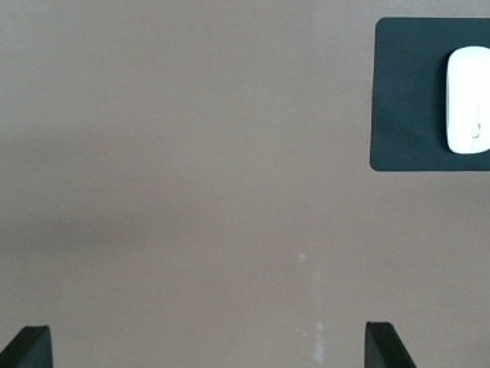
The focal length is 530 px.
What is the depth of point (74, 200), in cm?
56.9
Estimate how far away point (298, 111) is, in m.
0.558
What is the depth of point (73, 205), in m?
0.569
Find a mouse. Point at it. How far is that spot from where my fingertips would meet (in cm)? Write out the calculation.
Where the fingertips would meet: at (211, 333), depth ≈ 16.4 cm
Mouse: at (475, 71), depth ≈ 53.5 cm
Ahead = object depth − fingertip depth = 53.5 − 16.4 = 37.1 cm
Right of the fingertips ≈ 24.5 cm
Down from the fingertips ≈ -12.4 cm
Total distance = √(ahead² + right² + down²) = √(37.1² + 24.5² + (-12.4)²) = 46.2 cm
